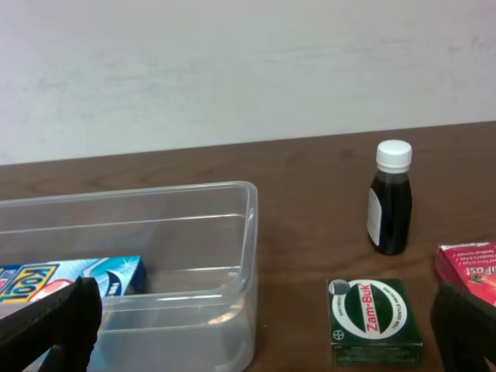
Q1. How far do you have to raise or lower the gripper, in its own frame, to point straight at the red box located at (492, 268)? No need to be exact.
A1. Down 0.10 m

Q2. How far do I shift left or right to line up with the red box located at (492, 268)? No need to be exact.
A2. Right 0.18 m

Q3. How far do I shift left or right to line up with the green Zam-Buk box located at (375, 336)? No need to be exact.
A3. Right 0.08 m

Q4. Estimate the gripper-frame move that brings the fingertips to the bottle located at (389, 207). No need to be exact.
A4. Right 0.11 m, down 0.08 m, forward 0.20 m

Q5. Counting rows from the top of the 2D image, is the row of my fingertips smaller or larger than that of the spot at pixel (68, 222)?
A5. Larger

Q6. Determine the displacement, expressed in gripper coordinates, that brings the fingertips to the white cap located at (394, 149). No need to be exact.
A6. Right 0.11 m, down 0.02 m, forward 0.20 m

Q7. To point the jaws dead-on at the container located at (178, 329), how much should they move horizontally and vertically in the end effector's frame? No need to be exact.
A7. Left 0.05 m, down 0.09 m

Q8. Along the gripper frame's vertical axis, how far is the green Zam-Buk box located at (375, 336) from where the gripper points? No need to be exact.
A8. Down 0.13 m

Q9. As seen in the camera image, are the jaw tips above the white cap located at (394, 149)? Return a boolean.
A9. False

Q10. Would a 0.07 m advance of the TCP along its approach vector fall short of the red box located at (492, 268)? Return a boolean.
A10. True

